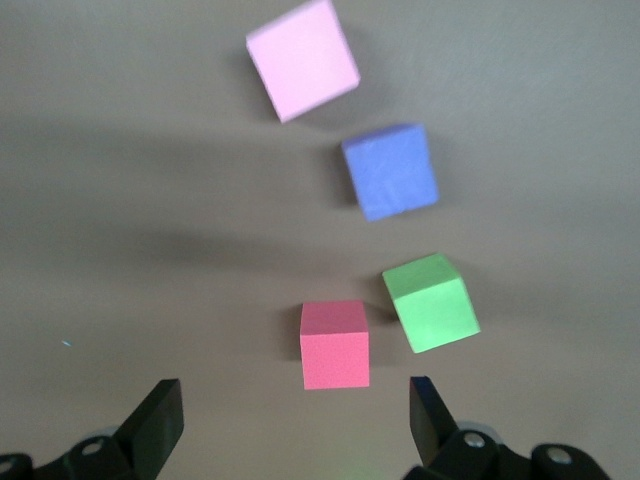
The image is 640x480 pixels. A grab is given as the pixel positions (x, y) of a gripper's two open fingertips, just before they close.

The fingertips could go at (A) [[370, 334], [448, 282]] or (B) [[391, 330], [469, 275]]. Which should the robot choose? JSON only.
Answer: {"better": "B", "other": "finger_hits_object"}

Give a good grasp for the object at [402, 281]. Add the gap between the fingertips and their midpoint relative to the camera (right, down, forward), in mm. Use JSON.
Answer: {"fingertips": [[386, 314], [471, 285]], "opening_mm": 82, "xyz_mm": [98, 54, 357]}

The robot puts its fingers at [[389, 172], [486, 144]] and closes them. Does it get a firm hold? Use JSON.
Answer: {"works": false, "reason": "finger_hits_object"}

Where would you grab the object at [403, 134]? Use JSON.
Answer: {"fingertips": [[339, 183], [434, 154]]}

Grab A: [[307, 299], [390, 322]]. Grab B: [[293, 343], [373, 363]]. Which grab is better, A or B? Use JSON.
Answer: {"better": "B", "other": "slips"}

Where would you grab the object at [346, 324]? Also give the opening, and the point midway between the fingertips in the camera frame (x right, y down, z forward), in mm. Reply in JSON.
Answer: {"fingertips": [[292, 345], [376, 341]], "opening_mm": 81, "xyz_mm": [11, 98, 374]}

